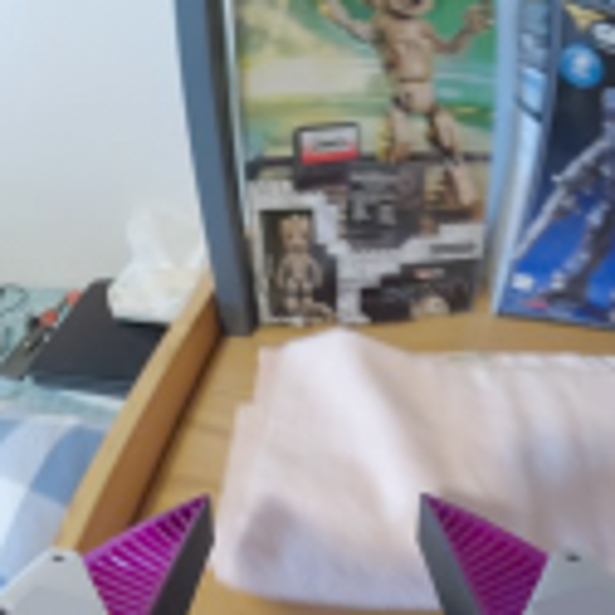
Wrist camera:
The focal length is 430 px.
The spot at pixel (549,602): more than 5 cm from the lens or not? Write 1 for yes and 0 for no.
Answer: 1
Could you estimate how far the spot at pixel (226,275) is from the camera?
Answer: Depth: 34.2 cm.
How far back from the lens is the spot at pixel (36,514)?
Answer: Close to 24.3 cm.
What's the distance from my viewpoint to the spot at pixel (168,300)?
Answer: 52.4 cm, roughly.
